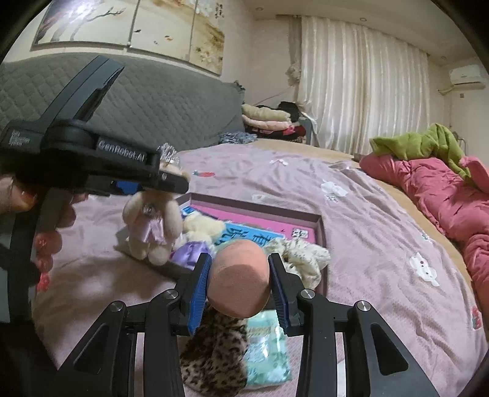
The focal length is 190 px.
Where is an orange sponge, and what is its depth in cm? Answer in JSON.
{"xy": [238, 284], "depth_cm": 9.4}
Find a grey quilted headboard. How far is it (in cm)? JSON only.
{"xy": [155, 103], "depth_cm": 78.5}
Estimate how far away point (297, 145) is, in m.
1.535
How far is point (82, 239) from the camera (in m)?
0.251
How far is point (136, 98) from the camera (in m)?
0.666
